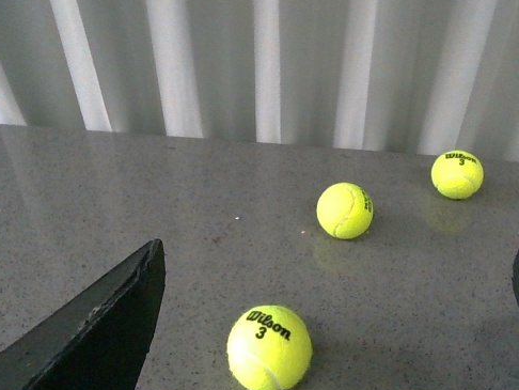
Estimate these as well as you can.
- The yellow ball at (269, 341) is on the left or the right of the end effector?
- left
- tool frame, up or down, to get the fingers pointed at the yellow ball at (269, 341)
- down
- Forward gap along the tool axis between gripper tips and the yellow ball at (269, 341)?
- around 136 mm
